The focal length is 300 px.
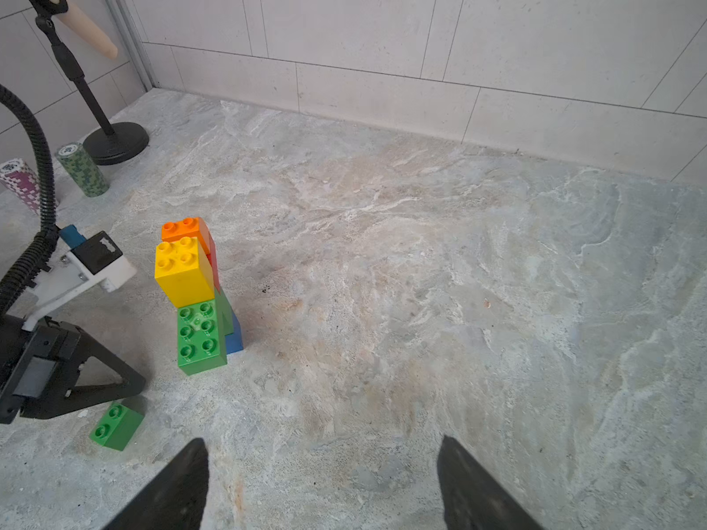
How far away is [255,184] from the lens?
0.491m

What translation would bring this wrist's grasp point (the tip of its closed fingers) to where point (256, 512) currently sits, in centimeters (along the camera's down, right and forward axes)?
(13.9, -7.1, 14.0)

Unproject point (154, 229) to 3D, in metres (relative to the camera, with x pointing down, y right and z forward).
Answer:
(-0.050, -0.303, 0.421)

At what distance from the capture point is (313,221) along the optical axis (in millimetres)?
444

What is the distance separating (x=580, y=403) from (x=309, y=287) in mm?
297

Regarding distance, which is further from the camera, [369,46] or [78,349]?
[369,46]

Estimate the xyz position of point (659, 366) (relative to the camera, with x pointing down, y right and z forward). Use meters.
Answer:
(0.097, 0.307, 0.337)

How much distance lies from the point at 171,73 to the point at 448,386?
0.866 m

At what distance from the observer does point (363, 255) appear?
0.407 metres

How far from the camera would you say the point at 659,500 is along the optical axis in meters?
0.265

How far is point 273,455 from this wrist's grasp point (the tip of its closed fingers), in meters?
0.208

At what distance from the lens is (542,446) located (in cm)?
28.2

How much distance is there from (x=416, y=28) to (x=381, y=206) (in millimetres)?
268

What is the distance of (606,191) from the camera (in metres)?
0.504

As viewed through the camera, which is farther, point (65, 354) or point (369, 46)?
point (369, 46)

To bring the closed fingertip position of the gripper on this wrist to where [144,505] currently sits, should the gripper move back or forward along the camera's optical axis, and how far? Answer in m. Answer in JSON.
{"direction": "back", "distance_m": 0.032}

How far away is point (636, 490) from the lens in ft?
0.881

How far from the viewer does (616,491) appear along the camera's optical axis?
266mm

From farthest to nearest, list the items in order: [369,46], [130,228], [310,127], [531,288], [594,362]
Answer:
[310,127] → [369,46] → [130,228] → [531,288] → [594,362]

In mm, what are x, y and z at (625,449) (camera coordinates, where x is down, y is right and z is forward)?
(153, 238, 287)

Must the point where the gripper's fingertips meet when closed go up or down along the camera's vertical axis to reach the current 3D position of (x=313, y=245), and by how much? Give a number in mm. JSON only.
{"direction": "up", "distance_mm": 79}

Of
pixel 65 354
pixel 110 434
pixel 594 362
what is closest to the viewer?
pixel 65 354

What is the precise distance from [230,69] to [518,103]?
0.567 m

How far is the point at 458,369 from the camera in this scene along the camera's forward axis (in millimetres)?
320

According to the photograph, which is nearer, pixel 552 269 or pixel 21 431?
pixel 21 431

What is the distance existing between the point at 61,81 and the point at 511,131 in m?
0.874

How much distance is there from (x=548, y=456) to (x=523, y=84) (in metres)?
0.475
